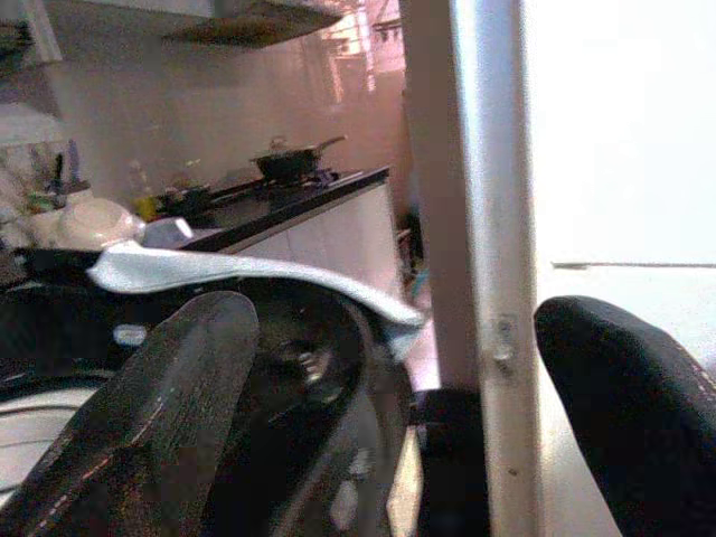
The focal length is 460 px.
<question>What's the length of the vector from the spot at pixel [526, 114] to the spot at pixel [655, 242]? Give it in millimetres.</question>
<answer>118</answer>
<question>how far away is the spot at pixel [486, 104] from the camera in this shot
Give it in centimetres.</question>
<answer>29.9</answer>
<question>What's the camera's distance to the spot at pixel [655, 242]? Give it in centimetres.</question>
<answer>29.3</answer>
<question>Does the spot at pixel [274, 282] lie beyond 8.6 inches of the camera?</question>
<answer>yes</answer>
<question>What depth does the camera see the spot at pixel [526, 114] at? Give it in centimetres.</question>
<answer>29.3</answer>
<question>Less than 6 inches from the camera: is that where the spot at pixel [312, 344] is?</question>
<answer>no</answer>
